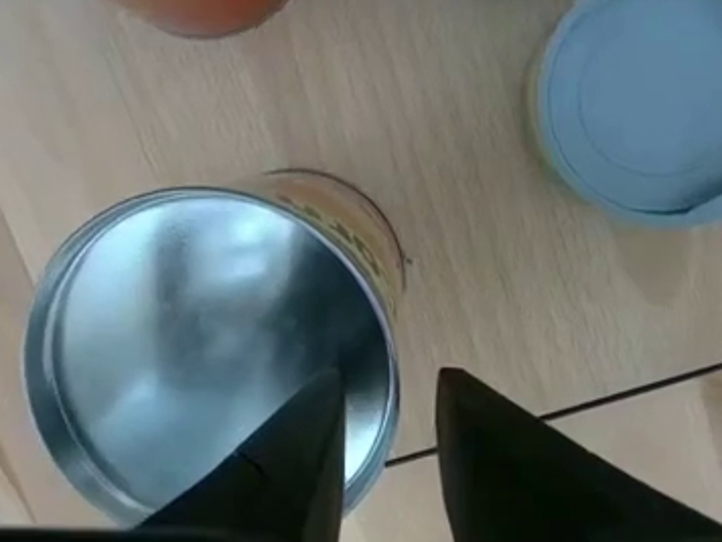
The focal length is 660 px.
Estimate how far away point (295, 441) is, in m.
0.077
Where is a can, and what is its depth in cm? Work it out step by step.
Location: (220, 291)
Opposite edges: (24, 360), (392, 335)
Size in pixels = √((392 - 24)² + (360 - 335)²) = 369 px
True size ≈ 6.5 cm
Distance from the camera = focal length × true size / size in pixels = 660 × 6.5 / 369 = 11.6 cm
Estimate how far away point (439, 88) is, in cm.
19.4
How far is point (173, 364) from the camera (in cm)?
11.8
